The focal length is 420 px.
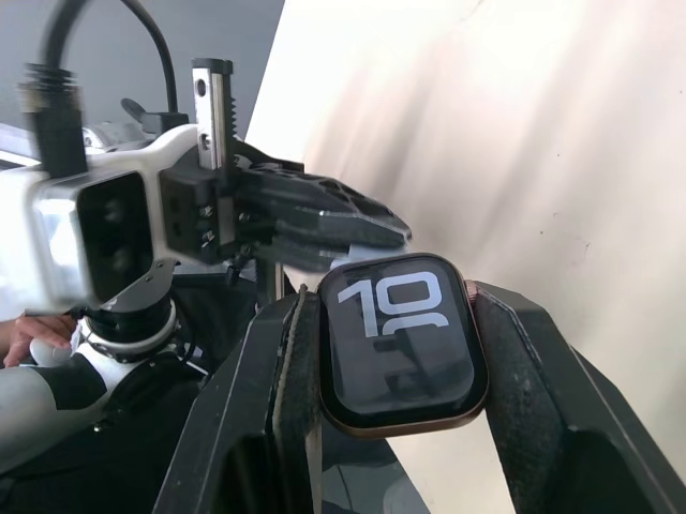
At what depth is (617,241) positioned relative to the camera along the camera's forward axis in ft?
0.431

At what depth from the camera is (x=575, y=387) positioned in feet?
0.200

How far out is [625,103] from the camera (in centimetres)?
13.8

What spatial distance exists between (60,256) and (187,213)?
42 millimetres

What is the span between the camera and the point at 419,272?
0.098 m

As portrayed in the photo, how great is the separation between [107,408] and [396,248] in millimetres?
274

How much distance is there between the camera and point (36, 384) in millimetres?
288

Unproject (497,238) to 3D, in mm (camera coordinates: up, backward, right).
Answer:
(7, -174, 64)

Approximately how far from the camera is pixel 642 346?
0.120m

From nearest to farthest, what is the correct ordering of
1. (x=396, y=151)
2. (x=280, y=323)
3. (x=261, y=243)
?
(x=280, y=323) → (x=261, y=243) → (x=396, y=151)

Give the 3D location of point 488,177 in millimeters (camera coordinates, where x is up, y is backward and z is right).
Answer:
(34, -186, 64)

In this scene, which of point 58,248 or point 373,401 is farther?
point 58,248

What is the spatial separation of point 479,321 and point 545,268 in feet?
0.253

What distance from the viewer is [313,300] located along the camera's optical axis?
0.093m

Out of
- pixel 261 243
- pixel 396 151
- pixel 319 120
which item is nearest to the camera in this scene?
pixel 261 243

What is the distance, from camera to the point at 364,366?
3.29 inches

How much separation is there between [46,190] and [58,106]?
2.5 centimetres

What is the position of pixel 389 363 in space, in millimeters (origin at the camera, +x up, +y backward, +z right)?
(-21, -83, 9)

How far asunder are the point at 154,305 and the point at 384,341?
0.252m

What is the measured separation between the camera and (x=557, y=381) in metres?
0.062

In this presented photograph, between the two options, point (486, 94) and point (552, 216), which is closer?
point (552, 216)

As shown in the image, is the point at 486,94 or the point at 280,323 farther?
the point at 486,94

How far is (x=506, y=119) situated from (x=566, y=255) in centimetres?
7.1
